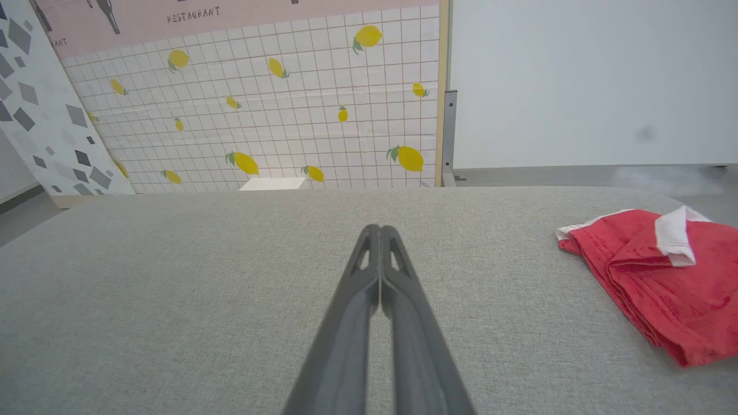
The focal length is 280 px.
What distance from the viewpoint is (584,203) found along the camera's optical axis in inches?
14.81

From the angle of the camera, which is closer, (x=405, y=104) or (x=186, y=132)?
(x=405, y=104)

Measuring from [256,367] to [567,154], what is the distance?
1200mm

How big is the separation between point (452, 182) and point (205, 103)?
89.1cm

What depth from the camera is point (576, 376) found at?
7.49 inches

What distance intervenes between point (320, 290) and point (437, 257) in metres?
0.124

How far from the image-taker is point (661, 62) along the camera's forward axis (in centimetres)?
84.2

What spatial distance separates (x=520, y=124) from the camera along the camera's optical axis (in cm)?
100.8

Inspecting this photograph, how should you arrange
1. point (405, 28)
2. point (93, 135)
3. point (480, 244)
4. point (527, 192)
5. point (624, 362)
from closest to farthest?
point (624, 362), point (480, 244), point (527, 192), point (405, 28), point (93, 135)

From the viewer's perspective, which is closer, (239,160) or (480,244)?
(480,244)

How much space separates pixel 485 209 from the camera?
37.5 centimetres

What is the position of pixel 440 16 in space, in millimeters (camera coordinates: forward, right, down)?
(720, 182, -484)

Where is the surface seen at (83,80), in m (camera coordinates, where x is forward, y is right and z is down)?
(0.956, -1.010, -0.440)

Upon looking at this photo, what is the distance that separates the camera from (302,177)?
3.409ft

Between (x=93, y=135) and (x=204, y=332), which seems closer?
(x=204, y=332)

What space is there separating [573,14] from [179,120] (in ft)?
4.305

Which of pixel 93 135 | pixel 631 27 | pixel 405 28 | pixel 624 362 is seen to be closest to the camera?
pixel 624 362

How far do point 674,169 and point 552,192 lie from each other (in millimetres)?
1055

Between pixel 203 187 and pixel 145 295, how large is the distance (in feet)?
3.060

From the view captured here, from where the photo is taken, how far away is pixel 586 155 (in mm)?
1029

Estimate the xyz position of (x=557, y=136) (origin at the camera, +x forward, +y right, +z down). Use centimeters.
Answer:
(101.1, 67.4, -24.9)

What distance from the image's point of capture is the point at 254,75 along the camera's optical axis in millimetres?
866

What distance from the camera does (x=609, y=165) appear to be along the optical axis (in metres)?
1.038
